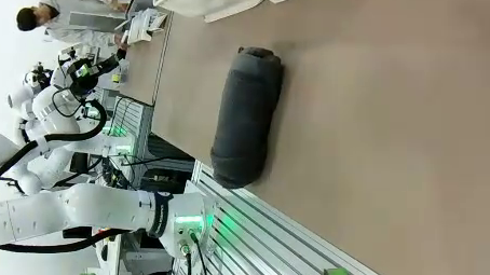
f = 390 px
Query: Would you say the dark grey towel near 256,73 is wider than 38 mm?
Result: Yes
